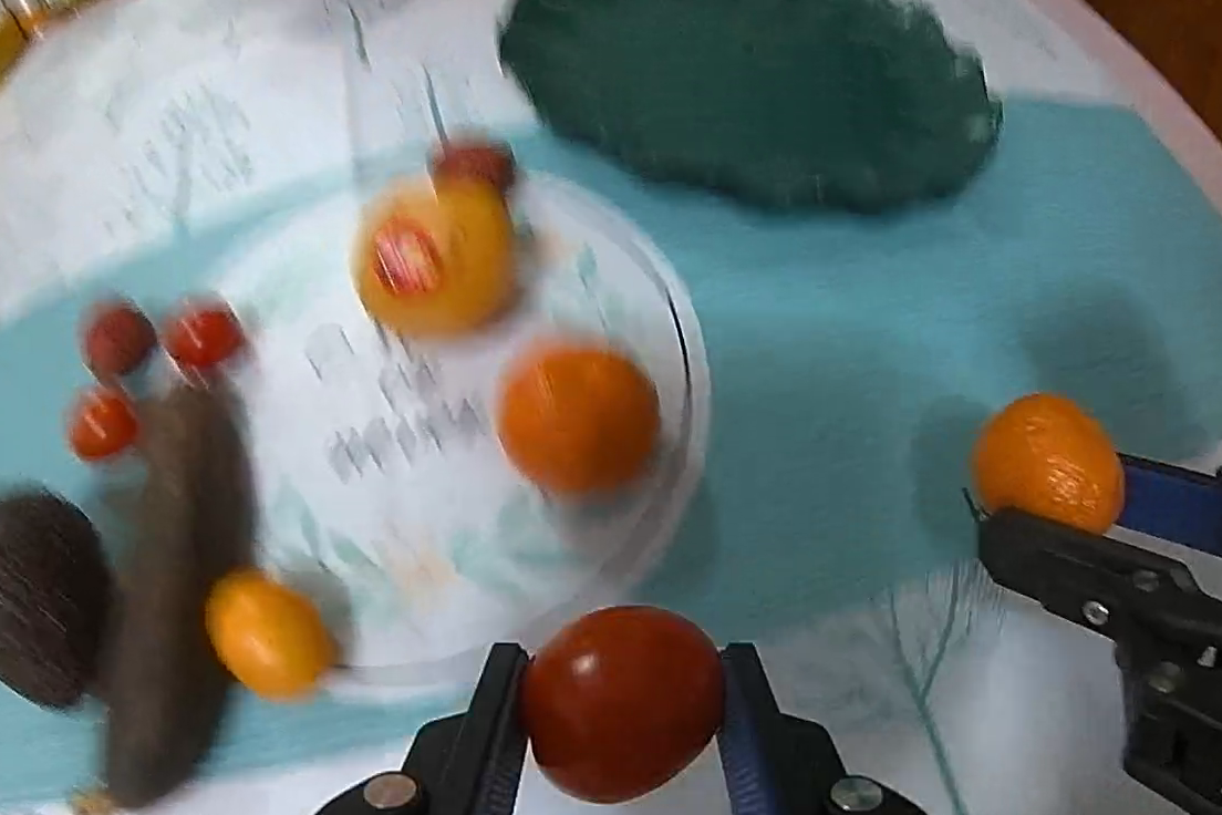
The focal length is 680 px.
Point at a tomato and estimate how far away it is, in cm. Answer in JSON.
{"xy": [624, 694], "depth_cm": 10.1}
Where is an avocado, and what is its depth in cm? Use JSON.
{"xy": [28, 580], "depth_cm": 13.6}
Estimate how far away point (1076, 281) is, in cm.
24.0
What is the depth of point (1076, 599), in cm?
11.4
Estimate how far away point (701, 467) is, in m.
0.204
